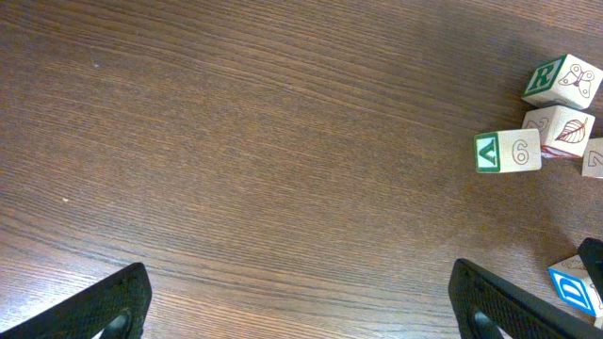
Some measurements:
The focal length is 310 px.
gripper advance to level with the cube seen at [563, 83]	154 millimetres
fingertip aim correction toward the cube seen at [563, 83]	190 millimetres to the right, 32 millimetres up
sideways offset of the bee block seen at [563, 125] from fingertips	189 millimetres to the right
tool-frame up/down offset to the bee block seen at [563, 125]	5 millimetres up
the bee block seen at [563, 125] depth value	218 millimetres
